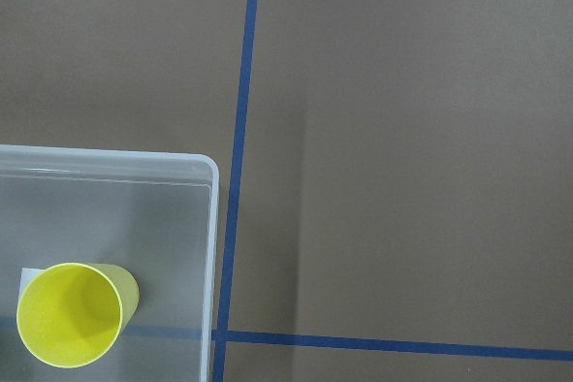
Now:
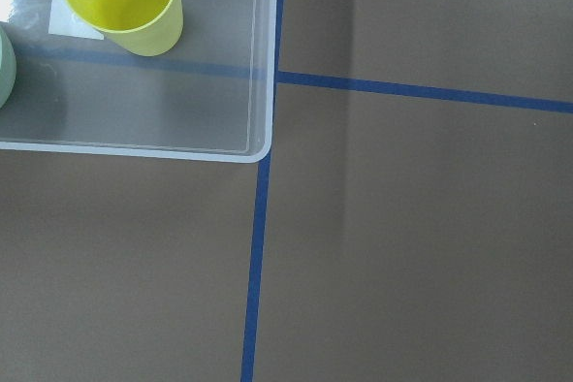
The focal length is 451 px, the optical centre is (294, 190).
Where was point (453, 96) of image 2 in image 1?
[391, 347]
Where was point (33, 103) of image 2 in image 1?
[2, 371]
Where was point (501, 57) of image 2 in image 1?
[437, 308]
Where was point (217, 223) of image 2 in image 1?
out of view
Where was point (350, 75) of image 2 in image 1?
[295, 331]
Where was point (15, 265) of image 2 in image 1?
out of view
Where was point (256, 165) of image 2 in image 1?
out of view
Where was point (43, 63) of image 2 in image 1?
[12, 333]
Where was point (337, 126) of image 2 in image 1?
[283, 381]
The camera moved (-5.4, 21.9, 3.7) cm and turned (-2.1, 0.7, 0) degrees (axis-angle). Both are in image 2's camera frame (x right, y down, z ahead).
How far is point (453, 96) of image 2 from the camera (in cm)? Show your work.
Same point in image 1: (391, 347)
Lens distortion: small
Without the rotation = (391, 347) rotated by (2.1, -0.7, 0) degrees = (384, 328)
Disparity in y = 328 - 96 = 232 px
Pixels from centre = 328 - 190 = 138 px
Depth = (focal length × move down - pixels from centre × move ahead) / disparity = (451 × 21.9 - 138 × 3.7) / 232 = (9876.9 - 510.6) / 232 = 9366.3 / 232 = 40.4 cm
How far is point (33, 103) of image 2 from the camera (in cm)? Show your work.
Same point in image 1: (2, 371)
Lens distortion: small
Without the rotation = (2, 371) rotated by (2.1, -0.7, 0) degrees = (-2, 353)
Disparity in y = 353 - 103 = 250 px
Pixels from centre = 353 - 190 = 163 px
Depth = (focal length × move down - pixels from centre × move ahead) / disparity = (451 × 21.9 - 163 × 3.7) / 250 = (9876.9 - 603.1) / 250 = 9273.8 / 250 = 37.1 cm
